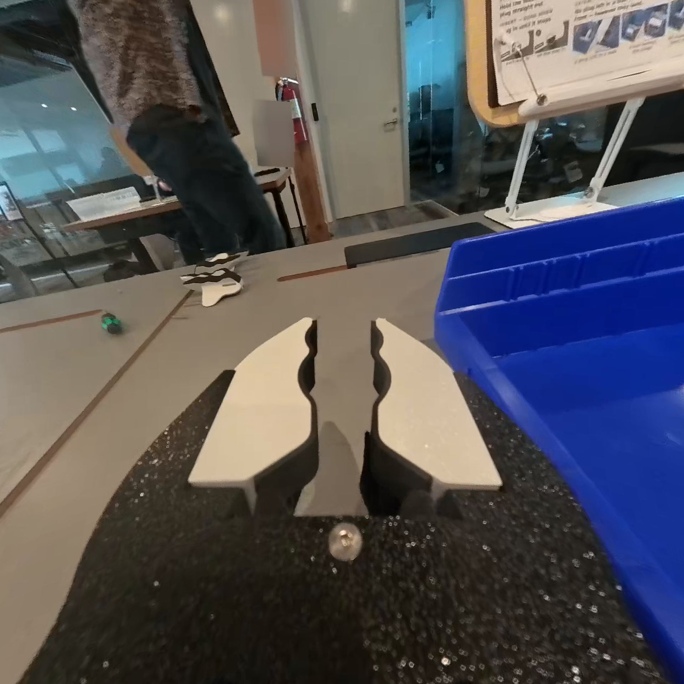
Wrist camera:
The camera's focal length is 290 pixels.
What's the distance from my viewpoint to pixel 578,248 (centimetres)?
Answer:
It's roughly 20.4 cm from the lens.
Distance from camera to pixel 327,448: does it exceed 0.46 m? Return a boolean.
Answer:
false
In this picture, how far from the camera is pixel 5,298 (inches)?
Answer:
It's 97.3 in away.
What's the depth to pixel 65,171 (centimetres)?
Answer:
Estimated at 334.1 cm.
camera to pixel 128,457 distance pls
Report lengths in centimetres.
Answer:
Roughly 22.4 cm.
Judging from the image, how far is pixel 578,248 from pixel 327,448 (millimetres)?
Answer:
About 227 mm apart.
